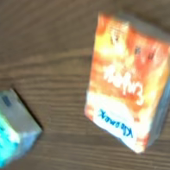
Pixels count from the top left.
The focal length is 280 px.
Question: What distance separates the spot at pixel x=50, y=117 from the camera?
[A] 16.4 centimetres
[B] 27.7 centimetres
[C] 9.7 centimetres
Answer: [B]

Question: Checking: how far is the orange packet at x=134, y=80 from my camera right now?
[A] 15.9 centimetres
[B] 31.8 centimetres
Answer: [A]

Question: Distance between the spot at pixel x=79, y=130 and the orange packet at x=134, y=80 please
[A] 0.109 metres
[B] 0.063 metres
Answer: [A]

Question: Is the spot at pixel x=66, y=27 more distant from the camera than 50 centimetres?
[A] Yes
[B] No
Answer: [B]

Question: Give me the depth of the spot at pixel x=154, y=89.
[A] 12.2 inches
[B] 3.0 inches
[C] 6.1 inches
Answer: [C]

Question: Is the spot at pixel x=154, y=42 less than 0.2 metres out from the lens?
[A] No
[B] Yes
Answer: [B]

